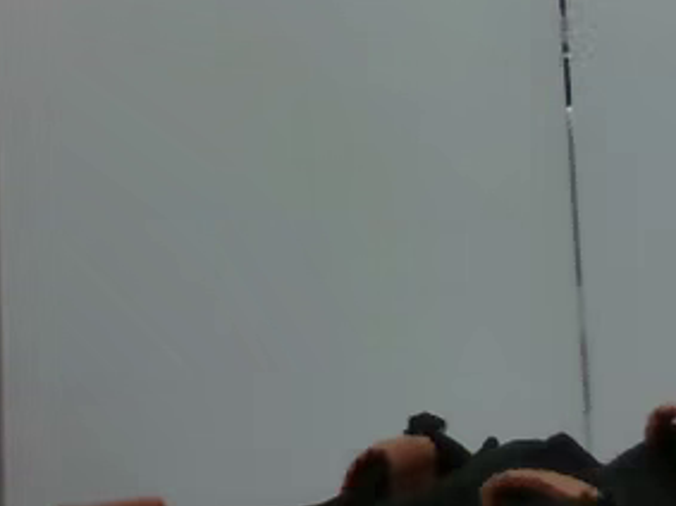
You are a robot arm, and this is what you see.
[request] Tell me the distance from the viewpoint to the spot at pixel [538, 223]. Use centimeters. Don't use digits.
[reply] Seventy-eight centimetres
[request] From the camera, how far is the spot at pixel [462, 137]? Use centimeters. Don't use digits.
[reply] Seventy-six centimetres
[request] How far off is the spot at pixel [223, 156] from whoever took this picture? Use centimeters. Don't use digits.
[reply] Sixty-seven centimetres
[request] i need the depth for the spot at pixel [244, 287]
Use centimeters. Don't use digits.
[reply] Sixty-seven centimetres
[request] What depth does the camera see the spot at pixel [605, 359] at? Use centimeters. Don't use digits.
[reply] Seventy-nine centimetres
